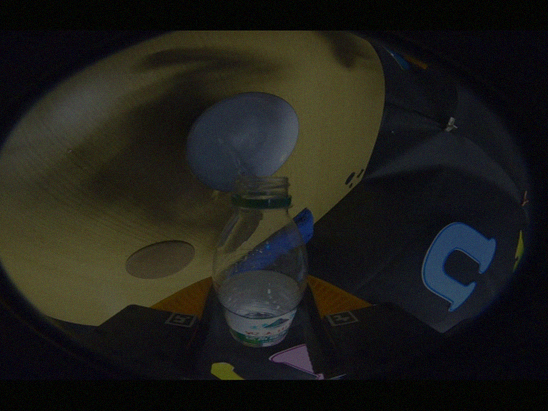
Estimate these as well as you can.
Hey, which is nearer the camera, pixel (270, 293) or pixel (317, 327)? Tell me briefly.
Pixel (317, 327) is nearer.

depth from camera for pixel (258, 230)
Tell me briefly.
0.097 m or so.

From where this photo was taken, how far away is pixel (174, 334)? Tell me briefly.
0.052 m from the camera.

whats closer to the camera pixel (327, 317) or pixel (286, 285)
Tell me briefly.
I'd say pixel (327, 317).

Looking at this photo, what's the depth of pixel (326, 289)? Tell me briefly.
Maybe 0.110 m.

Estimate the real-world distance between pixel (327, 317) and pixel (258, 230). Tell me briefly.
Straight line: 0.062 m.

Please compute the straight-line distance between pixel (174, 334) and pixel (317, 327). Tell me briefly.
Roughly 0.067 m in a straight line.

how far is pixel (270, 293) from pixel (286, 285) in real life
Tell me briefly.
Looks like 0.011 m.

